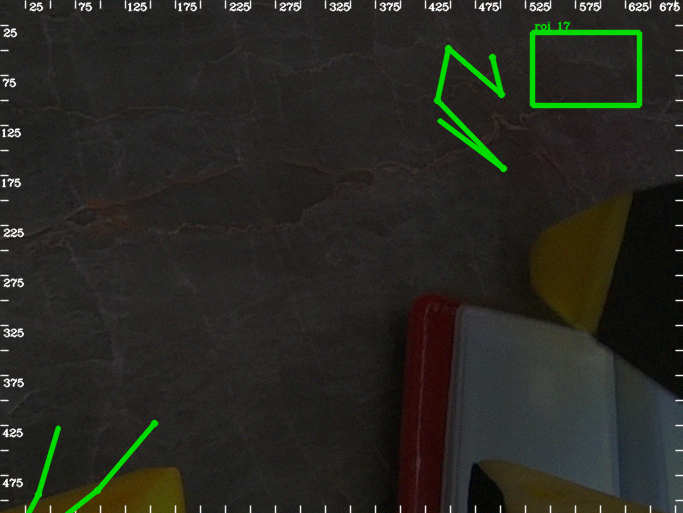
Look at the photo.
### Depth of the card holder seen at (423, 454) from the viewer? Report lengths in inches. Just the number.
5.3

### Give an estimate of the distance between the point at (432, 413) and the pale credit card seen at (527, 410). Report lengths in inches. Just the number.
1.1

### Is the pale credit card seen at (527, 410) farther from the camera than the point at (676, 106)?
No

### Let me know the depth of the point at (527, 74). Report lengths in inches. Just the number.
8.0

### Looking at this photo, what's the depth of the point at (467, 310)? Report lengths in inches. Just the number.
5.8

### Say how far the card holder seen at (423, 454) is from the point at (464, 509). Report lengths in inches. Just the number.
0.6

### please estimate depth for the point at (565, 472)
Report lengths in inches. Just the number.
6.0

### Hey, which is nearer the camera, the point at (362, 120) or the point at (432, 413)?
point at (432, 413)

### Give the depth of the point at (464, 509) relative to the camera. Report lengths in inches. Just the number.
5.3

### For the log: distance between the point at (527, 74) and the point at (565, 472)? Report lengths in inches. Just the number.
5.0

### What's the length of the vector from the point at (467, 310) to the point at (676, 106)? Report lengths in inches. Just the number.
6.2

